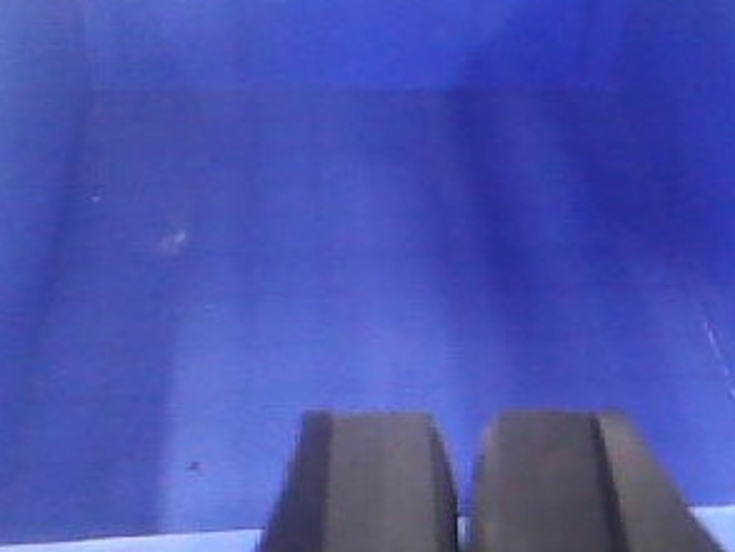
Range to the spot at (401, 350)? about 0.562m
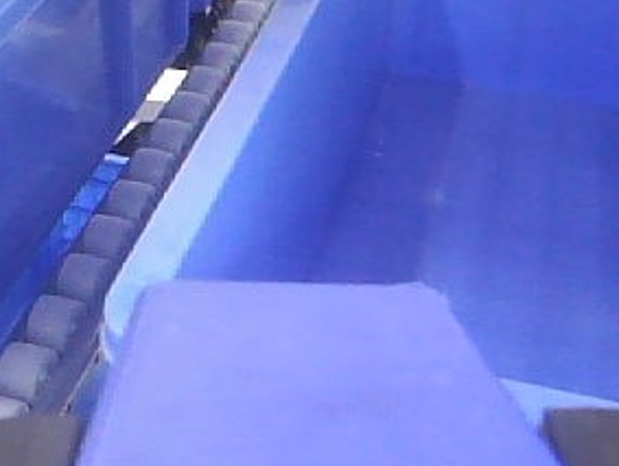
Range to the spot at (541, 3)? about 0.703m
